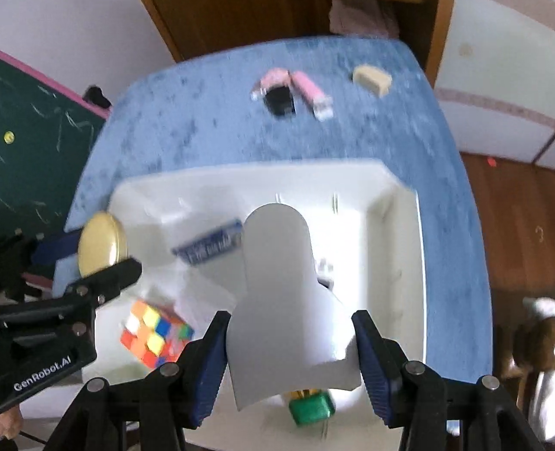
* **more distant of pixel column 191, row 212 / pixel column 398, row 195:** pixel column 191, row 212
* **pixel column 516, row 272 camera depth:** 72.8 cm
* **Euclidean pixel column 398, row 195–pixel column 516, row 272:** 100.1 cm
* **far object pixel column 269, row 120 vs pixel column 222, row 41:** pixel column 222, row 41
